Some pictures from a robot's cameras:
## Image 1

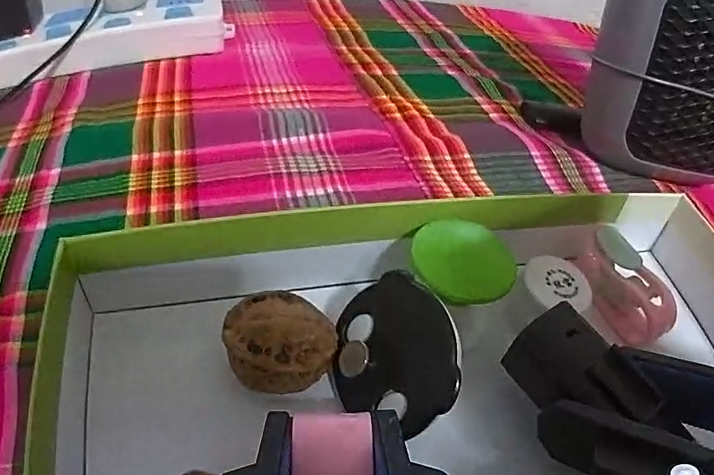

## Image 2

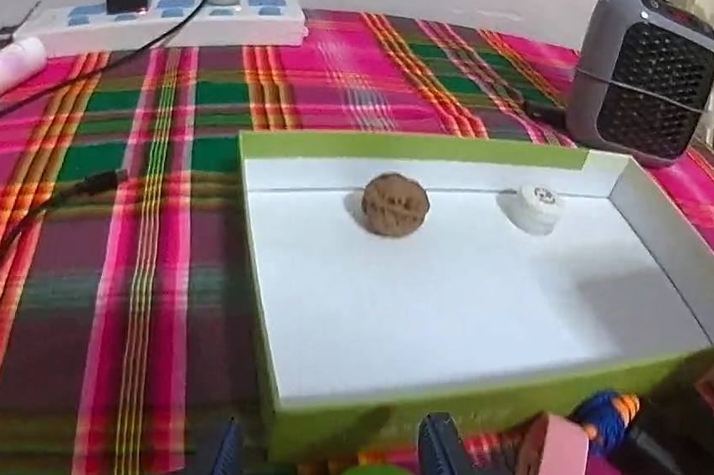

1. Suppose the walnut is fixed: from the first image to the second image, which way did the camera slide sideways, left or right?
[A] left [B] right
A
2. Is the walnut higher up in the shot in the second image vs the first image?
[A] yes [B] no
A
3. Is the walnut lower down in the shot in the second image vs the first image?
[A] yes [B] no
B
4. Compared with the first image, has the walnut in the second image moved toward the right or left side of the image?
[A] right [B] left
A
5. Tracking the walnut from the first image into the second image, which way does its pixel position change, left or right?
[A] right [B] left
A
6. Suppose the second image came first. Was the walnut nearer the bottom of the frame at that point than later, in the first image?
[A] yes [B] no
B
